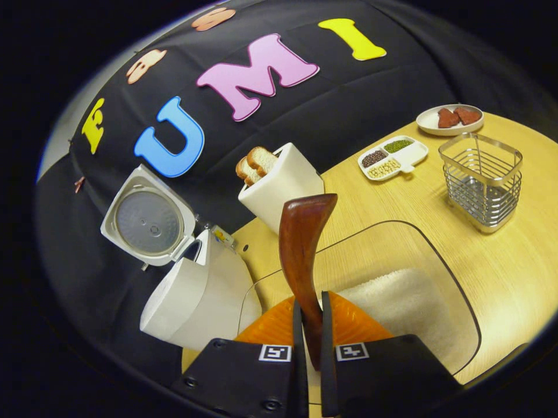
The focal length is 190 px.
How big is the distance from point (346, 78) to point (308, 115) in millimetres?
222

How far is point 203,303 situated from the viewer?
211 millimetres

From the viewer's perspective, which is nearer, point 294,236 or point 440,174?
point 294,236

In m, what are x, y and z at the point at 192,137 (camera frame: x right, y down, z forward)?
(-0.341, -0.302, 0.610)

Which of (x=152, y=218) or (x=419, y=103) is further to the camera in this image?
(x=419, y=103)

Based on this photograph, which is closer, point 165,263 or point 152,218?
point 152,218

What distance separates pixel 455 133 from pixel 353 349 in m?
0.471

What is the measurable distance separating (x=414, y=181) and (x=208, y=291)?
1.336ft

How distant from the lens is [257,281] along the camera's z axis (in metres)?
0.383

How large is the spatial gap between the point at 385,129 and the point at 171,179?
864 millimetres

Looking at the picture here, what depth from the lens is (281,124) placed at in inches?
23.35

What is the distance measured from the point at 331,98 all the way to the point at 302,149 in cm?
23.9

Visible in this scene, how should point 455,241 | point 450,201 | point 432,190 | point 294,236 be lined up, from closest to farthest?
point 294,236 → point 455,241 → point 450,201 → point 432,190

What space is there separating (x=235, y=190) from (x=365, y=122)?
1.876ft

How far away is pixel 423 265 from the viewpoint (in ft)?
0.538

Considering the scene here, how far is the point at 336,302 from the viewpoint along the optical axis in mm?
115

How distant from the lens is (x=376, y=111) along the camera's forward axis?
0.529m

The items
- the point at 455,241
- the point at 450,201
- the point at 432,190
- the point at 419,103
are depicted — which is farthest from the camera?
the point at 419,103

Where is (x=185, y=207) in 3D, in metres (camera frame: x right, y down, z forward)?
(-0.239, -0.005, 0.435)

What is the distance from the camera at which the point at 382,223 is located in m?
0.268

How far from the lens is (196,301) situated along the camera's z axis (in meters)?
0.207

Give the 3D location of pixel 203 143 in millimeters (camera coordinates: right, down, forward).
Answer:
(-294, -277, 626)

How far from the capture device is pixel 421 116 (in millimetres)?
366
